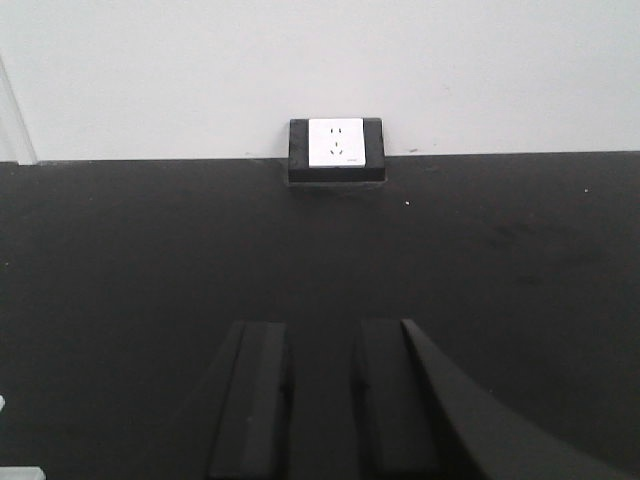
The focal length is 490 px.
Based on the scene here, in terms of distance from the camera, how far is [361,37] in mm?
716

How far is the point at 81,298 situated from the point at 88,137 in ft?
1.172

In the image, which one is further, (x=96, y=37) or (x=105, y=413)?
(x=96, y=37)

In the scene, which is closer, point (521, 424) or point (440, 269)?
point (521, 424)

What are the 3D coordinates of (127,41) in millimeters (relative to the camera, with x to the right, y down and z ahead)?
(-278, -264, 716)

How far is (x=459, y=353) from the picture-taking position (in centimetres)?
46.8

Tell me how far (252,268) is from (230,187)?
0.201 meters

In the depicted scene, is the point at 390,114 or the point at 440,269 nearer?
the point at 440,269

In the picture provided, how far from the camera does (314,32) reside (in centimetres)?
71.1

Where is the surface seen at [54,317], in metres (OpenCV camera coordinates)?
(-0.277, 0.098, 0.517)

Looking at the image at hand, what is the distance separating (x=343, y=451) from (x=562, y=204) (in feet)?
1.575

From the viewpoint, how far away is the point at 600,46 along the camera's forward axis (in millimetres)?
726

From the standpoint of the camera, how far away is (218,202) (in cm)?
70.6

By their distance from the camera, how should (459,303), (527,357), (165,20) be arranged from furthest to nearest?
(165,20) → (459,303) → (527,357)

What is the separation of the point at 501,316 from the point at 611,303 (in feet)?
0.396

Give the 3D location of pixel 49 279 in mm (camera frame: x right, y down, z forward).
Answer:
(-310, 64, 569)

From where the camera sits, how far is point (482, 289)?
0.543 meters

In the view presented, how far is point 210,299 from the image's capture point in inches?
21.16

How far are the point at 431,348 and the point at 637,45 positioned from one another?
2.671 ft

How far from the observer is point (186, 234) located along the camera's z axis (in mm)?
639

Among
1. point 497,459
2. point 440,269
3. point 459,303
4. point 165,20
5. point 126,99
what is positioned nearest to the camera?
point 497,459

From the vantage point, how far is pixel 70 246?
0.621 metres

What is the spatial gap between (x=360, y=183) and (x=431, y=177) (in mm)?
111
